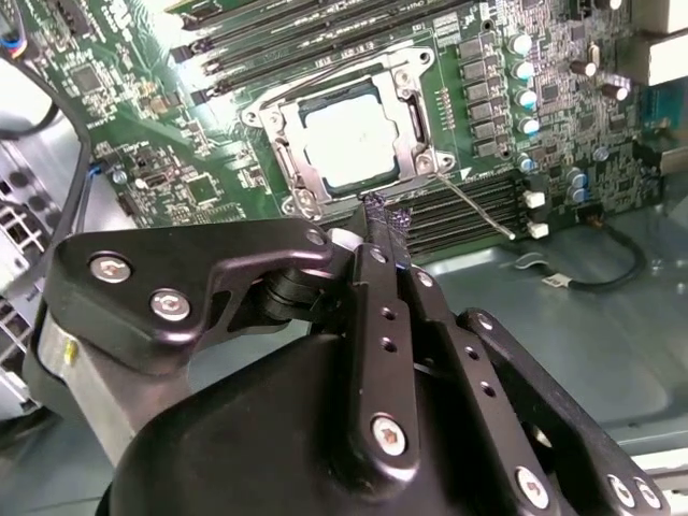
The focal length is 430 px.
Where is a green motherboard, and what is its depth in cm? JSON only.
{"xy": [228, 110], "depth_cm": 22.5}
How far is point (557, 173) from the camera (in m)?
0.238
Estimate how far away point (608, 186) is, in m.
0.242
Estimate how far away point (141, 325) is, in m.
0.064
